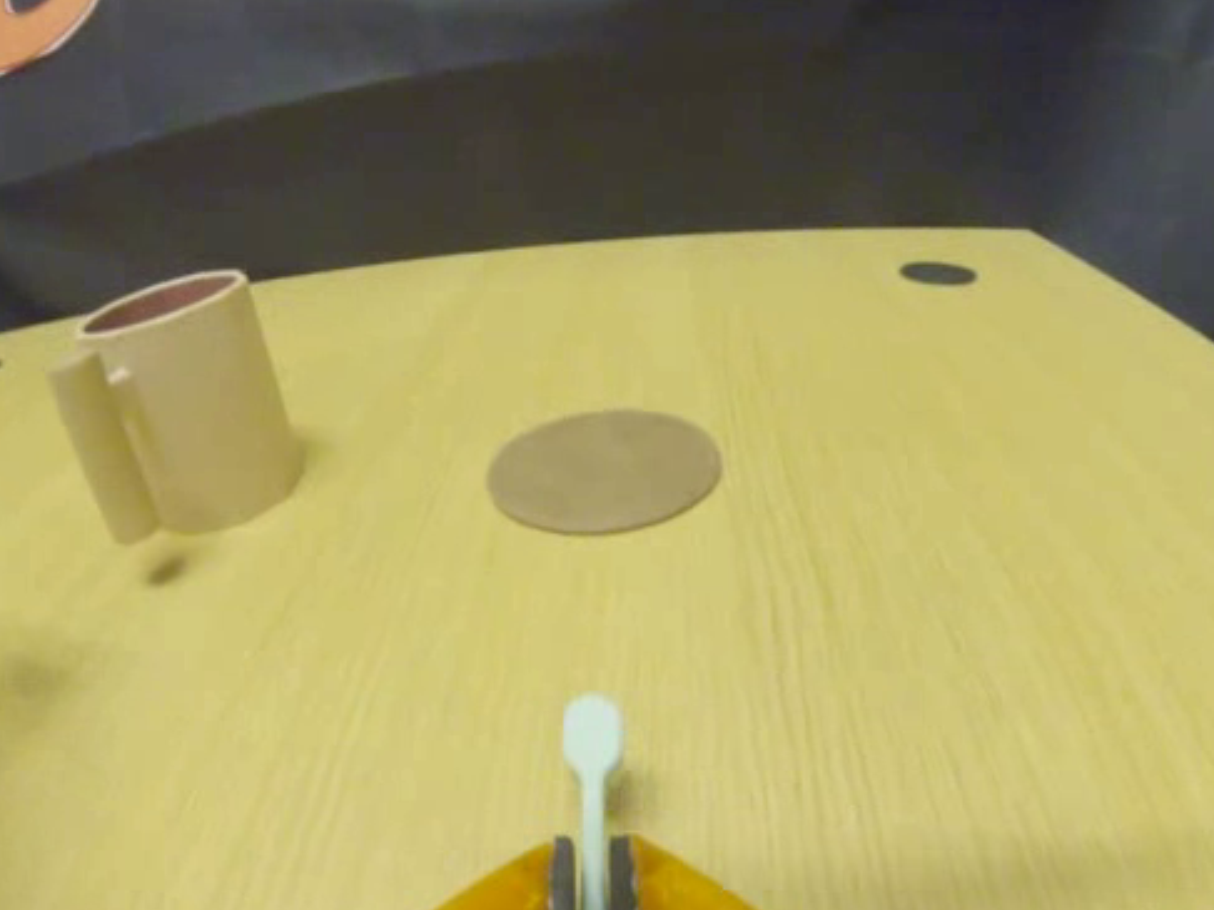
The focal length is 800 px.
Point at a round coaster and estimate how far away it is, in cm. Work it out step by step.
Location: (597, 474)
Endpoints: (489, 472), (719, 472)
Span in the image = 719 - 489 = 230 px
Actual span ≈ 9.4 cm
Distance = focal length · actual span / span in the image = 800 · 9.4 / 230 = 32.7 cm
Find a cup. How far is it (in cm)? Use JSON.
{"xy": [165, 392], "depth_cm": 27.2}
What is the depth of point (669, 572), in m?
0.258
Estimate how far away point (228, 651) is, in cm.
24.0
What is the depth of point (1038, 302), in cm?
46.3
